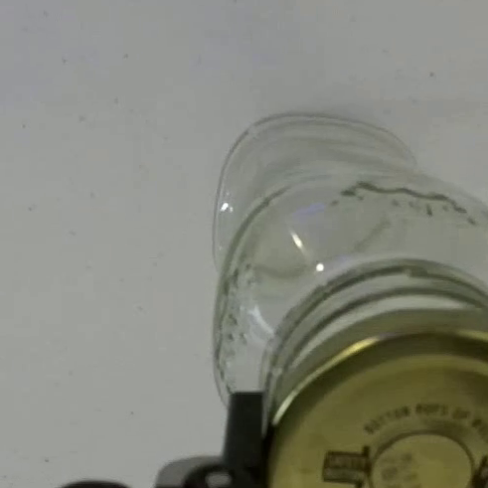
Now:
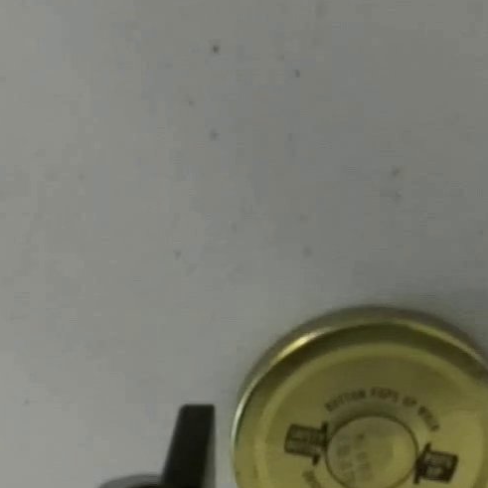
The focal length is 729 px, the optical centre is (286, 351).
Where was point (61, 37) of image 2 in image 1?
out of view
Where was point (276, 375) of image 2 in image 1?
moved
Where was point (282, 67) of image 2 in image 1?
out of view
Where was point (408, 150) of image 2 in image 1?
out of view
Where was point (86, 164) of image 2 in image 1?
out of view
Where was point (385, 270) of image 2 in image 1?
out of view
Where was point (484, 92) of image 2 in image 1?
out of view
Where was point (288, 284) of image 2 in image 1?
out of view
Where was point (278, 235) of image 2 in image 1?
out of view
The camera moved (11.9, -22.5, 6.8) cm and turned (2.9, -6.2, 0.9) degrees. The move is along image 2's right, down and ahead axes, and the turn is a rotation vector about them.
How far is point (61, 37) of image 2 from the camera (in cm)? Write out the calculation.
In image 1: out of view, so can't triangulate
Depth by eye: about 14.3 cm
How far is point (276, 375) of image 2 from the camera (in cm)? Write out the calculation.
In image 1: it moved, so can't triangulate
Depth by eye: about 16.5 cm
